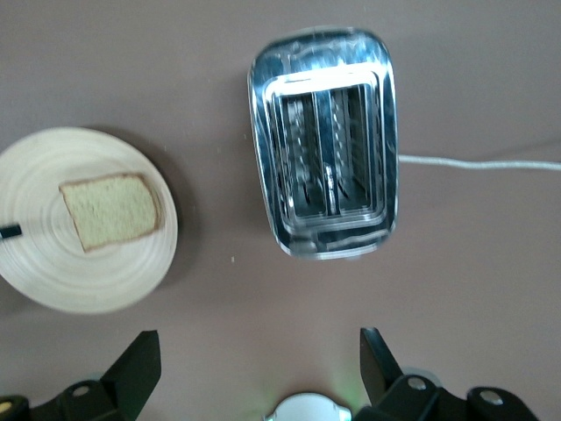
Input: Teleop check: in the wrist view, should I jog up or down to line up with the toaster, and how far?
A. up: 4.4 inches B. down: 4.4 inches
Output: A
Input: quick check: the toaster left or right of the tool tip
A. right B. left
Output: A
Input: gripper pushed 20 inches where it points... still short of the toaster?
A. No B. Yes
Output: A
